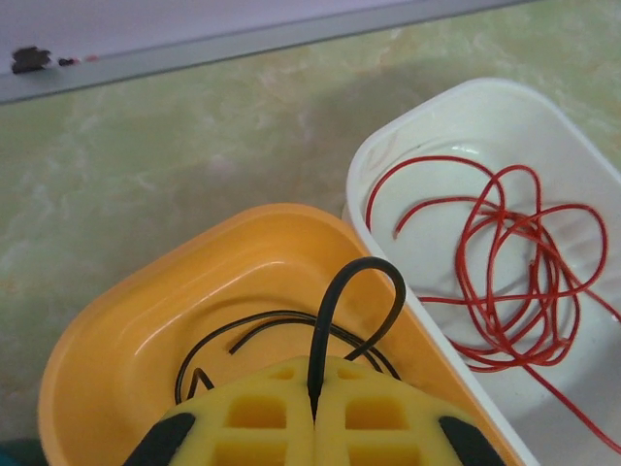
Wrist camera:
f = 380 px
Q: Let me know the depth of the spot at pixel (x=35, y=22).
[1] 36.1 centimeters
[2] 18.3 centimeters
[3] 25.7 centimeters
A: [3] 25.7 centimeters
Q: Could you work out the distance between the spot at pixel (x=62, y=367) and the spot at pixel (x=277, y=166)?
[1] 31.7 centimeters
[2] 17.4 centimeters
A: [2] 17.4 centimeters
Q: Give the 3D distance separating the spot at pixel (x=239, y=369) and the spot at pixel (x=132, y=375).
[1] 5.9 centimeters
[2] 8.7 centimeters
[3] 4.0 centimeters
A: [1] 5.9 centimeters
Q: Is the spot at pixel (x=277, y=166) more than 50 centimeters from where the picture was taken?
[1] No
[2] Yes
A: [1] No
